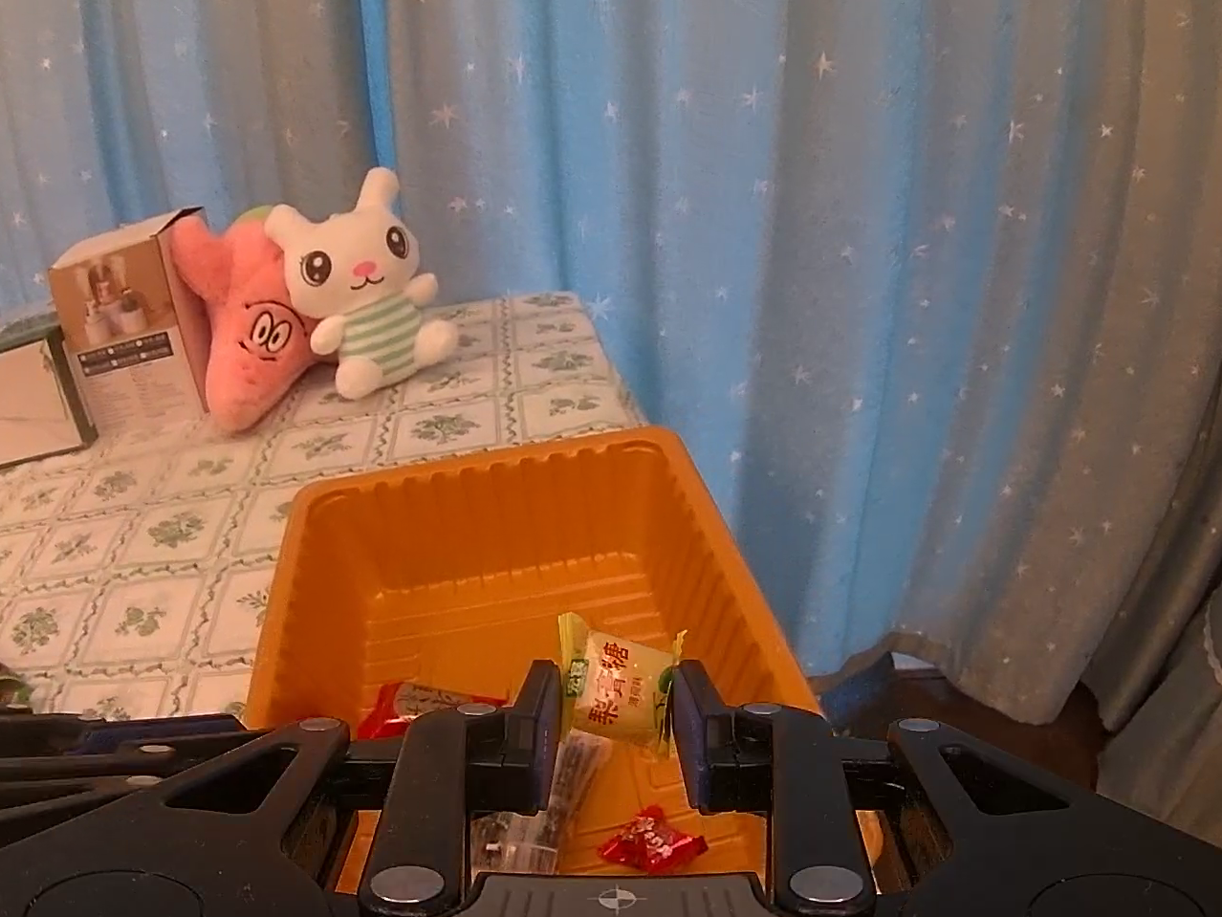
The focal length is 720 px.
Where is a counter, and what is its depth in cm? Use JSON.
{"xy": [141, 534], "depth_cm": 44.4}
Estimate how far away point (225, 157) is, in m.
0.719
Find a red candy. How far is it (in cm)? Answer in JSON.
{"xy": [652, 840], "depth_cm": 24.3}
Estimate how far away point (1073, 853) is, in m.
0.054
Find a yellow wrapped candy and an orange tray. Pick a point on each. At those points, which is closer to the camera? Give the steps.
Yellow wrapped candy: at (623, 687), depth ~ 13.7 cm
Orange tray: at (332, 554), depth ~ 36.5 cm
Compare the depths: 13.7 < 36.5
Closer: yellow wrapped candy
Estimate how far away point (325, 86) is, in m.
0.611
